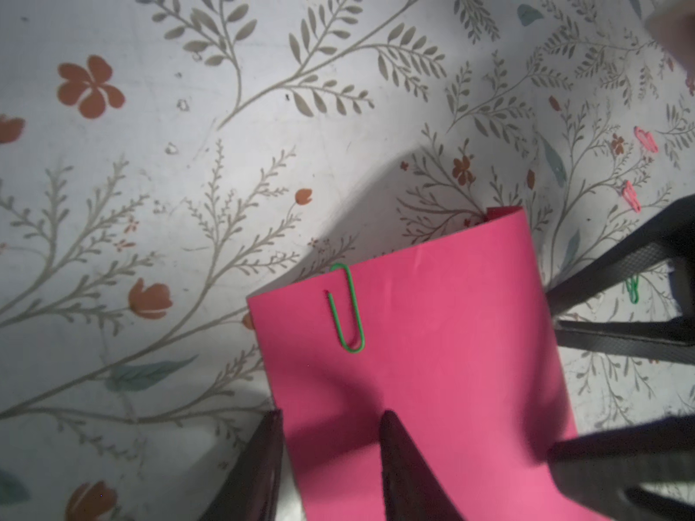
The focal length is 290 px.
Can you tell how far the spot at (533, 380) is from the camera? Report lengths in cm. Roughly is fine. It's roughly 12 cm from the lens.
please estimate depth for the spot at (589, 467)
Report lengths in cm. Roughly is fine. About 10 cm from the camera.
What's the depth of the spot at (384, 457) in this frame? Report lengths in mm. Its depth is about 89 mm.
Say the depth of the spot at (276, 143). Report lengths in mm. Around 104 mm.
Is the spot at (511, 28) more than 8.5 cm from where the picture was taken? yes
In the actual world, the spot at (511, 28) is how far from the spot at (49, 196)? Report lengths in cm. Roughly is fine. About 22 cm.
